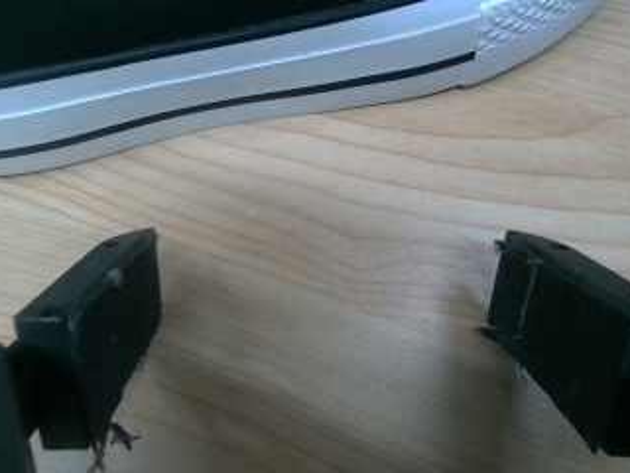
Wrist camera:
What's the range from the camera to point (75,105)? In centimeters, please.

~9.9 cm

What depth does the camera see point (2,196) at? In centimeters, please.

~11.2 cm

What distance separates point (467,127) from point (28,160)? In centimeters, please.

~12.6 cm

